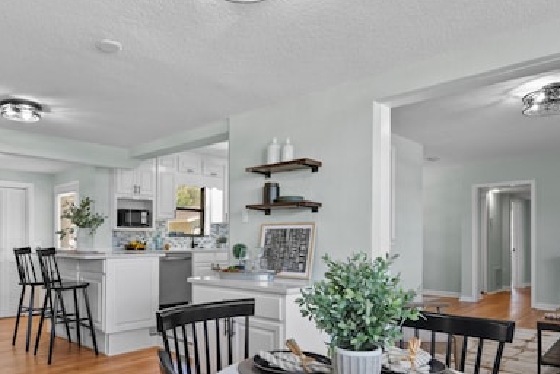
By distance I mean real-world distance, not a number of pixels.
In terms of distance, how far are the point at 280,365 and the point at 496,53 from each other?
2.25 meters

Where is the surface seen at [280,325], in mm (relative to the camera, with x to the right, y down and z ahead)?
(-3, 953, 2951)

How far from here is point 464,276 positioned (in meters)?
8.02

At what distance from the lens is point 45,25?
7.61 ft

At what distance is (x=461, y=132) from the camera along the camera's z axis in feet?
18.3

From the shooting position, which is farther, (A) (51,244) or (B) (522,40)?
(A) (51,244)

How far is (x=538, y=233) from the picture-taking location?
291 inches

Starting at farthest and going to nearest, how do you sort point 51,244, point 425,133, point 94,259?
1. point 51,244
2. point 425,133
3. point 94,259

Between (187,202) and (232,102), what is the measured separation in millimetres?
3231

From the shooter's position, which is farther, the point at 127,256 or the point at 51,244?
the point at 51,244

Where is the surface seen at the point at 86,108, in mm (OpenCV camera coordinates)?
(-1745, -698, 3807)

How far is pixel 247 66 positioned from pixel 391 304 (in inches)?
85.7

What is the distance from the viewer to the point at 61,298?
14.6 feet

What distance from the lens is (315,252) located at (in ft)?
11.4

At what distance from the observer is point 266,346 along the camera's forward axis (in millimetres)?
3019

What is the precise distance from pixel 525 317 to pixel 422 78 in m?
5.00

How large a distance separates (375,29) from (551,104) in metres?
2.19

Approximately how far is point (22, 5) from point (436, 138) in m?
4.94

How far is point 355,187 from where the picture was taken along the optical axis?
3336 mm

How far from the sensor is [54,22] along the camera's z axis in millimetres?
2297

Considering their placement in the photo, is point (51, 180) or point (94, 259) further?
point (51, 180)

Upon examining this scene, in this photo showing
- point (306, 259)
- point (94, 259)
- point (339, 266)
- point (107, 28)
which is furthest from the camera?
point (94, 259)

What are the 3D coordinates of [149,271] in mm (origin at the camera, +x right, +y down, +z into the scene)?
(-1429, 916, 4556)
